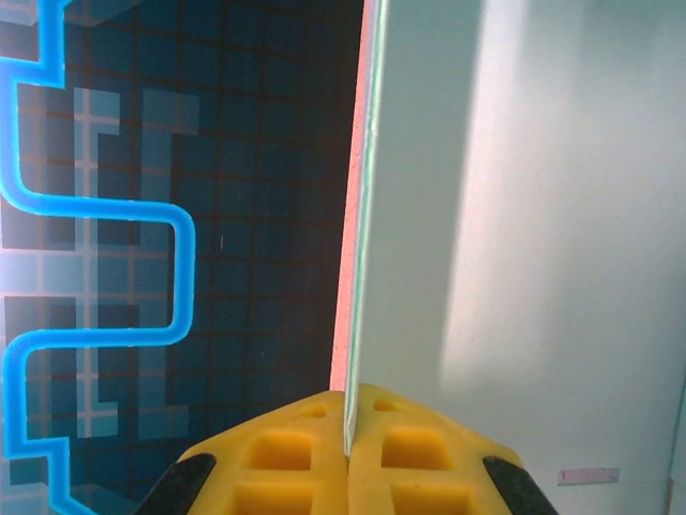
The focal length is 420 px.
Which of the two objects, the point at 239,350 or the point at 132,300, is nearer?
the point at 132,300

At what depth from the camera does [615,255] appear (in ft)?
0.455

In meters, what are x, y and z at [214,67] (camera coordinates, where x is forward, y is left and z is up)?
(0.361, 0.111, 0.165)

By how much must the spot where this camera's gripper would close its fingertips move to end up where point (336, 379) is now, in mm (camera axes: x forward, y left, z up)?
(339, 8, -92)

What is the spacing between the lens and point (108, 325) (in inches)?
14.68

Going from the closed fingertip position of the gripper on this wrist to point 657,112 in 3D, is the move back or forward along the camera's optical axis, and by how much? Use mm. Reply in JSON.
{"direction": "forward", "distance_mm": 38}

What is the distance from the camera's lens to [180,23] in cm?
34.8

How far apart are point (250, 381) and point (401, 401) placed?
36.7 centimetres

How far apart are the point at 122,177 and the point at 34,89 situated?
0.294 ft

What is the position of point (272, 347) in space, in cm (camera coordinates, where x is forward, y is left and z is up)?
(42.0, 7.1, -9.1)

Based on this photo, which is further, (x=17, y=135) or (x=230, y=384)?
(x=230, y=384)

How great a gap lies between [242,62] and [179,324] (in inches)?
9.63

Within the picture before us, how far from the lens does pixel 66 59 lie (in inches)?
12.98

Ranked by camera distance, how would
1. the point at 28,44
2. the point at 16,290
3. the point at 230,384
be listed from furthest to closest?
the point at 230,384, the point at 16,290, the point at 28,44

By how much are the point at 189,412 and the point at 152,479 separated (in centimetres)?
7.6

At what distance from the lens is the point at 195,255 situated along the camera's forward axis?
1.259ft

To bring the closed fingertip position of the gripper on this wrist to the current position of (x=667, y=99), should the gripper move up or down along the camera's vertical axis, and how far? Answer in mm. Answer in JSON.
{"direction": "up", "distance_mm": 84}

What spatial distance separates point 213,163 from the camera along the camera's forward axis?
37.5 centimetres

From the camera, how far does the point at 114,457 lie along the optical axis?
394 millimetres

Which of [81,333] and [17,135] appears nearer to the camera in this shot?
[17,135]

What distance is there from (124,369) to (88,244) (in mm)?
120

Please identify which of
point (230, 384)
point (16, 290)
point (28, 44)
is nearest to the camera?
point (28, 44)

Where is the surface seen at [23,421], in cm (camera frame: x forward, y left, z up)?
(36.6, 28.4, -14.6)

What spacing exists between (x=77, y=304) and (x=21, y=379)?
0.081 m

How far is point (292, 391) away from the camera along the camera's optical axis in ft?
1.425

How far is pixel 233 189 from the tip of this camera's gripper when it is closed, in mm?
322

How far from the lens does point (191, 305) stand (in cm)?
39.1
